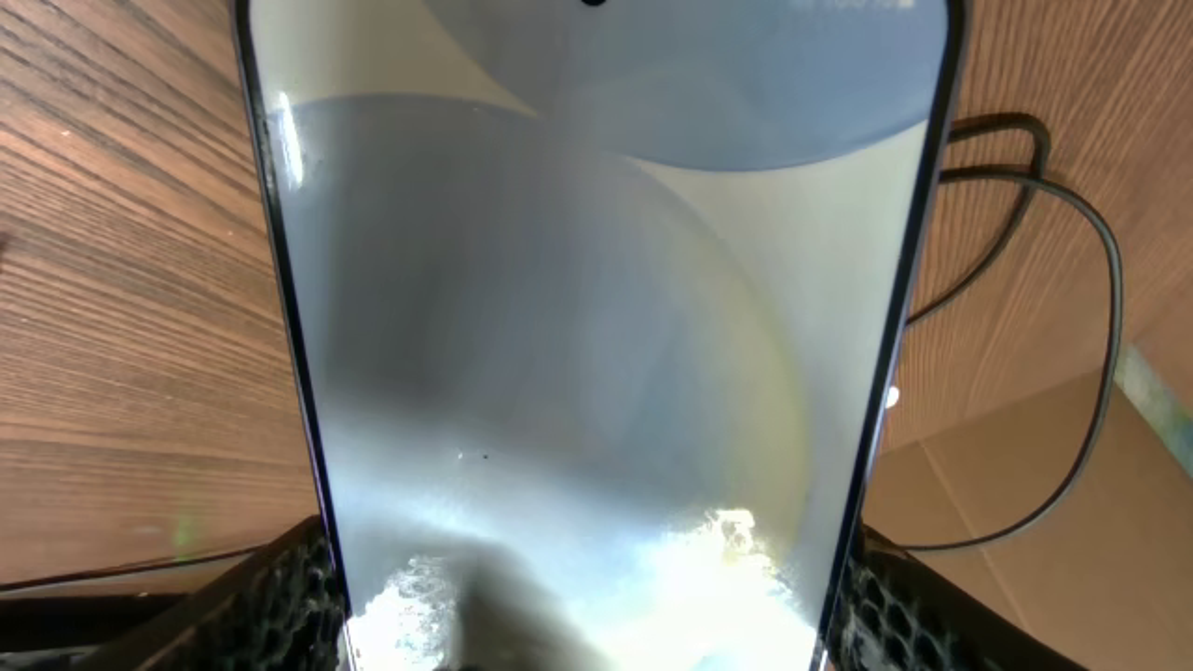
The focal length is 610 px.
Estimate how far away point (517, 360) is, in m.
0.077
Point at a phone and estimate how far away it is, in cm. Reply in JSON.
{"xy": [599, 189], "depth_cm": 6.8}
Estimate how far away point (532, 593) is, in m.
0.089
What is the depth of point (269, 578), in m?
0.072
